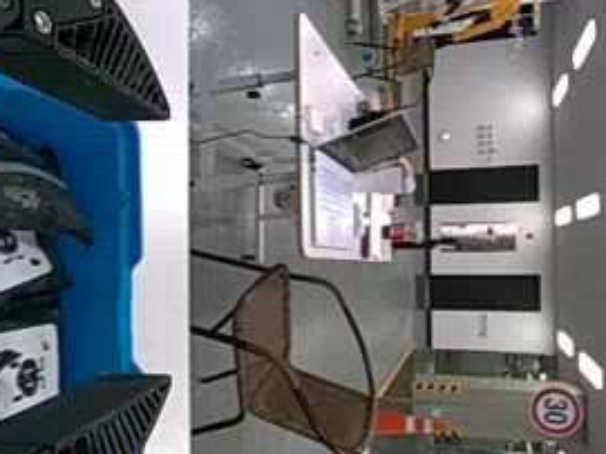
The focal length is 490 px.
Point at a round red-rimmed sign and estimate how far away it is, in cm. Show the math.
Location: (557, 410)
Edges: (538, 394), (576, 432)
Apparent size = sqrt((576 - 538)^2 + (432 - 394)^2) = 54 px
Real size ≈ 47.2 cm
Depth = focal length * real size / apparent size = 490 * 47.2 / 54 = 428.3 cm
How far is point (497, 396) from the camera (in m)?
5.150
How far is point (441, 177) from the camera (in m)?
7.349
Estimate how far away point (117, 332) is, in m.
0.369
